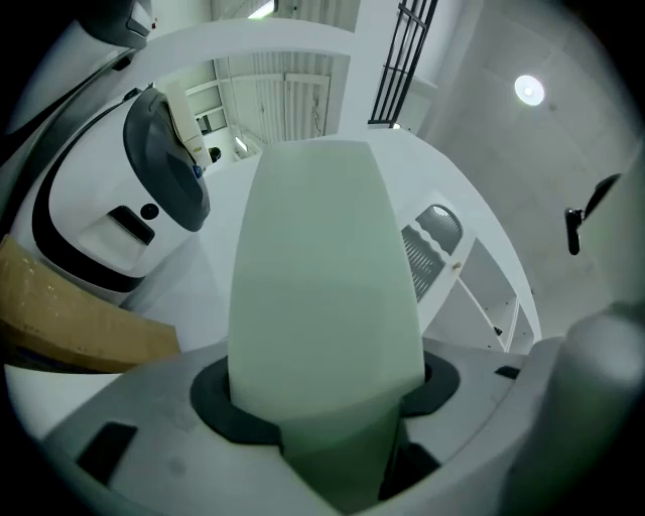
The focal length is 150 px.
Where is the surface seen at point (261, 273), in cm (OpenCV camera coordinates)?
(-3.0, 0.8, 6.9)

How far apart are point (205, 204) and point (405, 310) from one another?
0.612 m

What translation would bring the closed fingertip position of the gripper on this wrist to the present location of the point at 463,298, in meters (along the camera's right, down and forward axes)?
(0.470, 0.091, 0.302)

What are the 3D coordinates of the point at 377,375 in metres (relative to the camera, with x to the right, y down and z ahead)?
(0.022, 0.050, 0.053)

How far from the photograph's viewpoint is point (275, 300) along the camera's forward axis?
2.54 inches

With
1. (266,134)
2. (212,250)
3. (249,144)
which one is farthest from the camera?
(249,144)

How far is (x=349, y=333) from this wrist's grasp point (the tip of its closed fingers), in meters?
0.054

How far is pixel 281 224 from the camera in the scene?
0.079 metres

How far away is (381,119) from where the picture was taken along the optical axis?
1.568 m

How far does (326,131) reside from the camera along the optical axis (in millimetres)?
1332

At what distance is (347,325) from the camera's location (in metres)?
0.061

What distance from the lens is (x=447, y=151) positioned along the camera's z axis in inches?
101.96

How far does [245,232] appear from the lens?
0.252 ft

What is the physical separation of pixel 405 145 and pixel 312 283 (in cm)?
204.0

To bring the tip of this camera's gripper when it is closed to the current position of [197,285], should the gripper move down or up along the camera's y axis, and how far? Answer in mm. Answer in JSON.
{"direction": "down", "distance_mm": 67}

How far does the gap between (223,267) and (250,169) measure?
71.8 cm

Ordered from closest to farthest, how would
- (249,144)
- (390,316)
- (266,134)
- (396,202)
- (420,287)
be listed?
(390,316)
(420,287)
(396,202)
(266,134)
(249,144)

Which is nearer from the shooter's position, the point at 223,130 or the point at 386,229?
the point at 386,229

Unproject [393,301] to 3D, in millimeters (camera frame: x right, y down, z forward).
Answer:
(32, 21, 65)

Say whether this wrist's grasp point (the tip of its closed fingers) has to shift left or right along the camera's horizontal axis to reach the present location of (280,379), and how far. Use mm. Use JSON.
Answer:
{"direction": "left", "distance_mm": 26}

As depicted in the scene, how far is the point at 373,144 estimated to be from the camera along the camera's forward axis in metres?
1.231

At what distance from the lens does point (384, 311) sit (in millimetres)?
64

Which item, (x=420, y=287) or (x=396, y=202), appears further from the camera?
(x=396, y=202)

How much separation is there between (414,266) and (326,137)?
1.427m

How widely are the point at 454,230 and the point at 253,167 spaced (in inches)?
47.23

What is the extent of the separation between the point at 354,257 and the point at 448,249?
1.810ft
